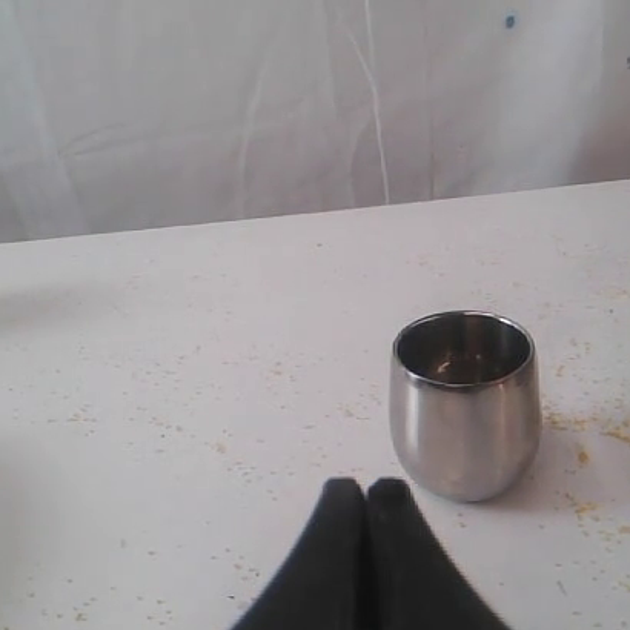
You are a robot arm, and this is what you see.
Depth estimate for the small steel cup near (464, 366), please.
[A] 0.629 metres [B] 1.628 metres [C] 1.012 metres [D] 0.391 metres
[D]
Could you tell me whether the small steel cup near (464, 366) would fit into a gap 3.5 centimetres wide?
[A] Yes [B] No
[B]
